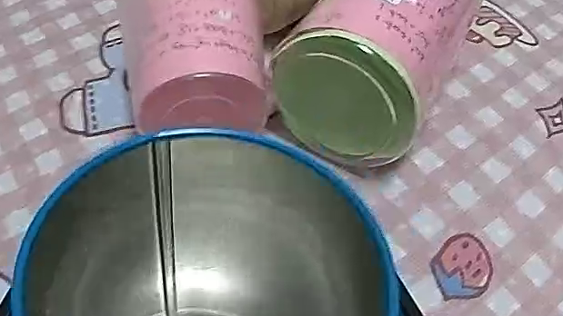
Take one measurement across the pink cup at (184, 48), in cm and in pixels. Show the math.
Real size: about 5.9 cm
Edges: (125, 53), (262, 43)
Size in pixels = sqrt((262 - 125)^2 + (53 - 43)^2) = 137 px
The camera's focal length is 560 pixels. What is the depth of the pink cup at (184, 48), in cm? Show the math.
Depth = focal length * real size / size in pixels = 560 * 5.9 / 137 = 24.1 cm
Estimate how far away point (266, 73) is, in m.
0.23
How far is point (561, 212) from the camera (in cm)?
21.7
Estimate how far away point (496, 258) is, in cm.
20.6
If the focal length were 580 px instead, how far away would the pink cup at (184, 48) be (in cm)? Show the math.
Depth = focal length * real size / size in pixels = 580 * 5.9 / 137 = 25.0 cm
